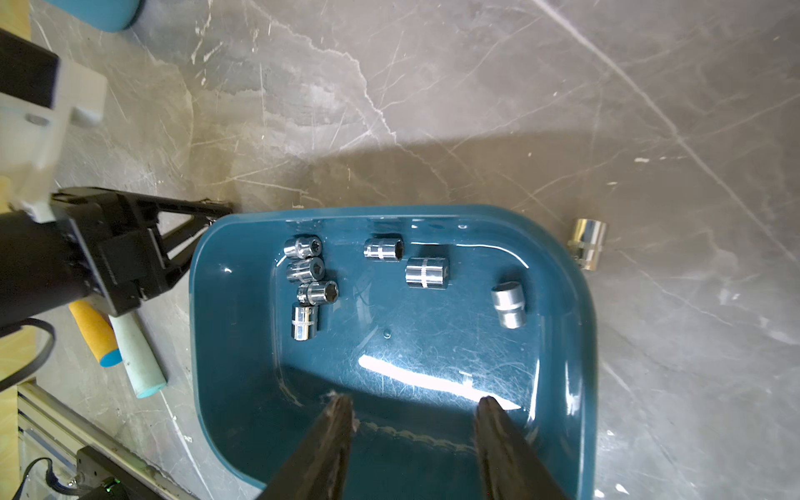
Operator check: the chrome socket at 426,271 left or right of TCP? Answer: Right, as far as I can tell.
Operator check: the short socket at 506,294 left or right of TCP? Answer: Right, as far as I can tell.
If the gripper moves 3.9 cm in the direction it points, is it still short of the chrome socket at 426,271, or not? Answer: yes
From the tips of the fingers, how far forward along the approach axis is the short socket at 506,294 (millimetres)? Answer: Roughly 76 mm ahead of the tips.
